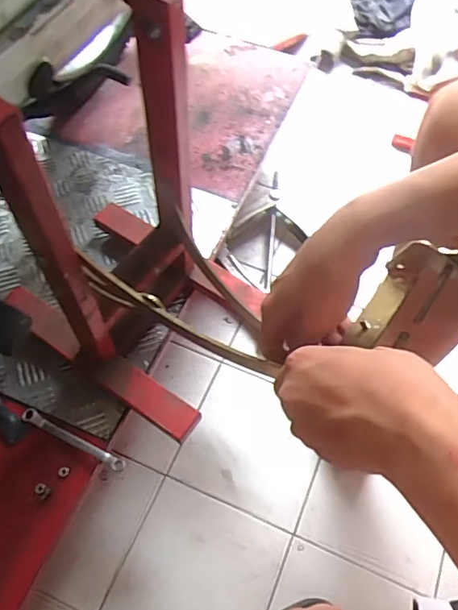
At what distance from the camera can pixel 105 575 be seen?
0.649 metres

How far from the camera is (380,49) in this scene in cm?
120.2

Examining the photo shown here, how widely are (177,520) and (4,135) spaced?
56.5 cm

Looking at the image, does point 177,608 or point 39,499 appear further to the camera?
point 177,608

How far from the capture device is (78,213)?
0.725 metres

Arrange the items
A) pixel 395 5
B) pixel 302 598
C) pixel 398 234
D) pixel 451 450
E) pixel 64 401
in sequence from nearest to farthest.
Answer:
1. pixel 451 450
2. pixel 398 234
3. pixel 64 401
4. pixel 302 598
5. pixel 395 5

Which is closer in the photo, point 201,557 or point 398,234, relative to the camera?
point 398,234

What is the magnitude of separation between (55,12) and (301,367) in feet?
1.496

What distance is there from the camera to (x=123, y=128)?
2.768 feet

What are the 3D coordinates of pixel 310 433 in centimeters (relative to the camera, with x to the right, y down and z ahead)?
(4.9, 7.7, 30.0)

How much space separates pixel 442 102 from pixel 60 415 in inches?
19.69

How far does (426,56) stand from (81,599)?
122.6cm

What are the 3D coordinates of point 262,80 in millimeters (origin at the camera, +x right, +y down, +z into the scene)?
(60, -402, 911)

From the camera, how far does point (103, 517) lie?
2.249ft

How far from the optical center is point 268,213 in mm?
932

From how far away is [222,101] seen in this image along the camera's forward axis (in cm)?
86.8

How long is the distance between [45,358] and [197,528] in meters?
0.314

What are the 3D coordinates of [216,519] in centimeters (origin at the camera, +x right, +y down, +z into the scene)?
(-1.8, 30.0, 69.7)

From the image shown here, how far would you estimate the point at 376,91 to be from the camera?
118.0 cm

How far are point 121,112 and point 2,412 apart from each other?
0.530m

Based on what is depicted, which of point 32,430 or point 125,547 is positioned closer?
point 32,430

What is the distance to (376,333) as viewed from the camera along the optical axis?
15.62 inches

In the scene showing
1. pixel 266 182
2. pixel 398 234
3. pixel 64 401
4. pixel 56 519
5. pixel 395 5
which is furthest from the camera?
pixel 395 5
